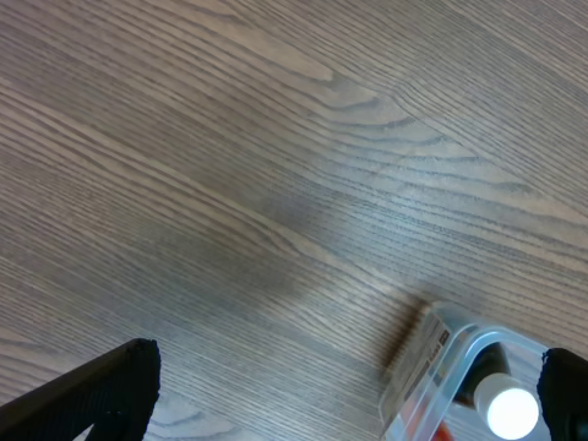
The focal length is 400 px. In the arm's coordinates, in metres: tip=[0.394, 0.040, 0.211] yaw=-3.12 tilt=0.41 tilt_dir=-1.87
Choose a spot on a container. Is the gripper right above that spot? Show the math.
Container: pixel (491, 410)
Where the gripper would land: (309, 245)
Error right in the picture ≈ 0.095 m
Error up in the picture ≈ -0.078 m
Picture right, in the arm's axes = (cos(yaw), sin(yaw)) = (cos(-3.12), sin(-3.12)) = (-1.000, -0.022)
Picture up, in the arm's axes = (-sin(yaw), cos(yaw)) = (0.022, -1.000)
Move = error right × picture right + error up × picture up = 0.095 × (-1.000, -0.022) + (-0.078) × (0.022, -1.000) = (-0.097, 0.076) m
Goal = tip + move = (0.394, 0.040) + (-0.097, 0.076) = (0.297, 0.116) m
Distance to move = √((-0.097)² + 0.076²) = 0.123 m
Lined up (within 0.02 m)? 0.123 ≥ 0.02, so no
